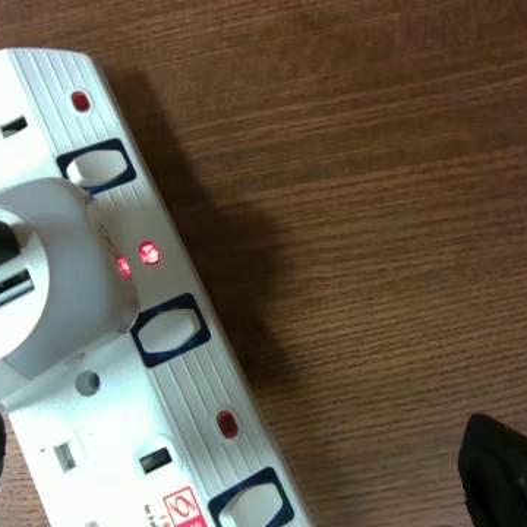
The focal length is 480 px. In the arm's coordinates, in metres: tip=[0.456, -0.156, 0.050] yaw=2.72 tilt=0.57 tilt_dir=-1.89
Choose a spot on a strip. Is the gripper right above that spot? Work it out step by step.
Strip: pixel (195, 395)
Where the gripper would land: (242, 404)
Gap right in the image ≈ -0.013 m
Gap up in the image ≈ 0.003 m
Image right, in the arm's axes = (cos(yaw), sin(yaw)) = (cos(2.72), sin(2.72)) = (-0.912, 0.409)
Image up, in the arm's axes = (-sin(yaw), cos(yaw)) = (-0.409, -0.912)
Move = gap right * image right + gap up * image up = -0.013 * (-0.912, 0.409) + 0.003 * (-0.409, -0.912) = (0.011, -0.008) m
New position = tip + move = (0.456, -0.156) + (0.011, -0.008) = (0.467, -0.164) m
Length of the move = sqrt(0.011^2 + (-0.008)^2) = 0.014 m
Lined up (within 0.02 m)? 0.014 < 0.02, so yes
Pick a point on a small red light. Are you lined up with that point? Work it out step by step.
Small red light: pixel (151, 253)
Where the gripper would land: (242, 404)
Gap right in the image ≈ -0.027 m
Gap up in the image ≈ 0.043 m
Image right, in the arm's axes = (cos(yaw), sin(yaw)) = (cos(2.72), sin(2.72)) = (-0.912, 0.409)
Image up, in the arm's axes = (-sin(yaw), cos(yaw)) = (-0.409, -0.912)
Move = gap right * image right + gap up * image up = -0.027 * (-0.912, 0.409) + 0.043 * (-0.409, -0.912) = (0.007, -0.050) m
New position = tip + move = (0.456, -0.156) + (0.007, -0.050) = (0.463, -0.206) m
Length of the move = sqrt(0.007^2 + (-0.050)^2) = 0.050 m
Lined up (within 0.02 m)? 0.050 >= 0.02, so no
